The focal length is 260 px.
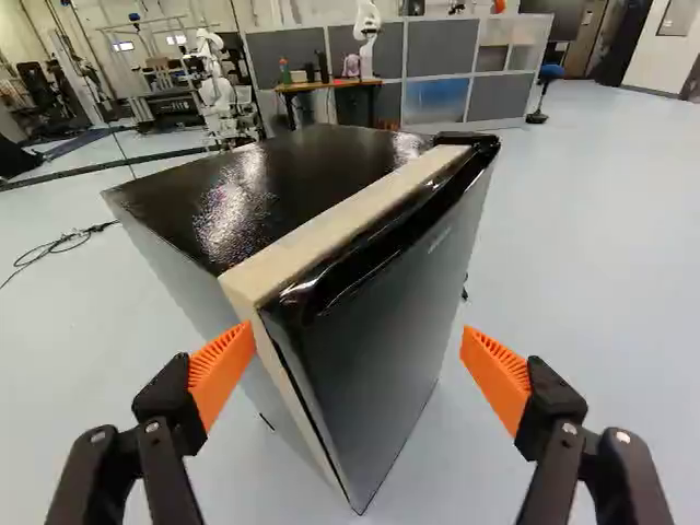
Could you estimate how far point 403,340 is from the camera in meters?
0.382

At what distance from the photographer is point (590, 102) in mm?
4880

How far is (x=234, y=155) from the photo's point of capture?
18.13 inches

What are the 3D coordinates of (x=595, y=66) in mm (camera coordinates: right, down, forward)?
(5646, -4985, 6027)

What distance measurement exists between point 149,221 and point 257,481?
2.550 feet

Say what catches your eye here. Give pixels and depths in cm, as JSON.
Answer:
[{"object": "pale strip", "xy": [340, 224], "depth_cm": 25.9}]

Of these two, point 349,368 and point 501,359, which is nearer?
point 501,359

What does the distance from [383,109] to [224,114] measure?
6.329 feet

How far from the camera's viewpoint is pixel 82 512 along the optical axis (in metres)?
0.073

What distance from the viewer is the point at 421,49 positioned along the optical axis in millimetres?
2983

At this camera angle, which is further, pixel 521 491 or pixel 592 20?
pixel 592 20

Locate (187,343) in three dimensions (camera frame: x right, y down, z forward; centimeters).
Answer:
(-74.6, 30.5, 112.2)

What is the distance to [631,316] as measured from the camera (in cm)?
112.0

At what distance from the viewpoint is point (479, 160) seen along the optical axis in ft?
1.326

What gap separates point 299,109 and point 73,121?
542.3 cm

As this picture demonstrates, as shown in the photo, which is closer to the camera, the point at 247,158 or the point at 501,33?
the point at 247,158

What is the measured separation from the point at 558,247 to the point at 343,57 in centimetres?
275.7

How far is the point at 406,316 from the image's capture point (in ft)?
1.158
